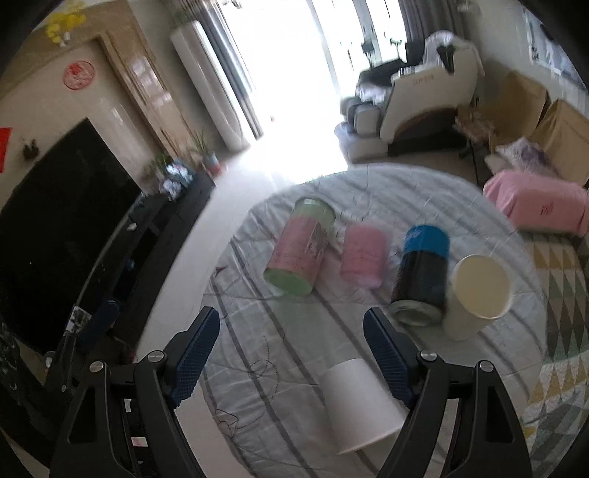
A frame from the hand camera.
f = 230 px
### How far back from the lens is the surface at [299, 410] in metres?
Approximately 0.208 m.

### please estimate depth for the pink cup at [363, 256]
(in metres)
Approximately 0.251 m.

### Estimate the true distance between the blue-and-black can at [422, 274] and the pink-and-green canister at [300, 254]. (in metres)
Approximately 0.142 m.

